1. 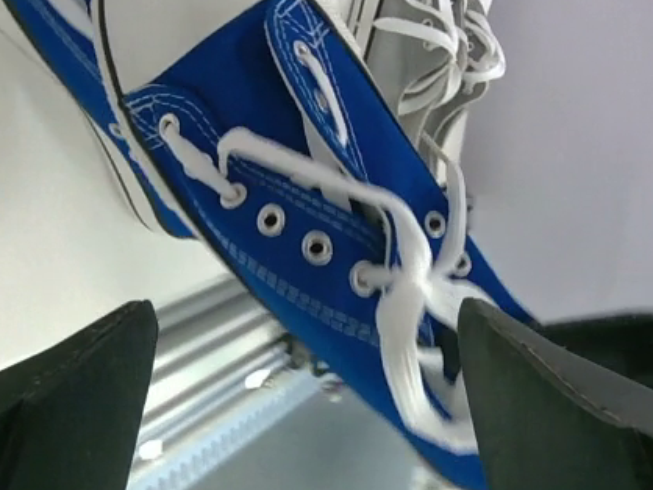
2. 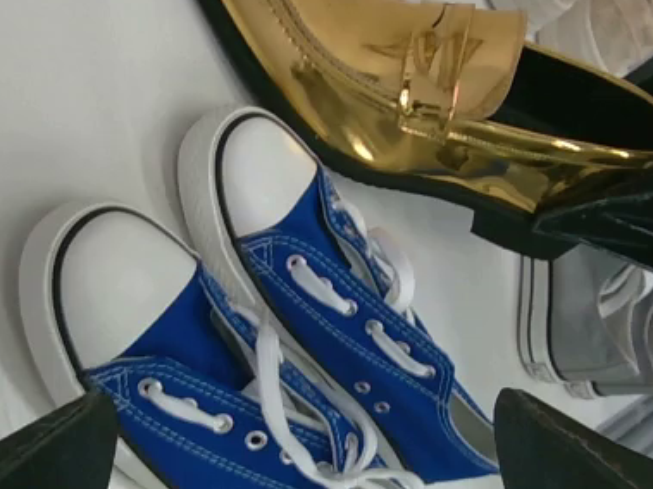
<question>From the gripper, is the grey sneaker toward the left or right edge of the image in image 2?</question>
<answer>right</answer>
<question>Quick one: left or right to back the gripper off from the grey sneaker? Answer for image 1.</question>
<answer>left</answer>
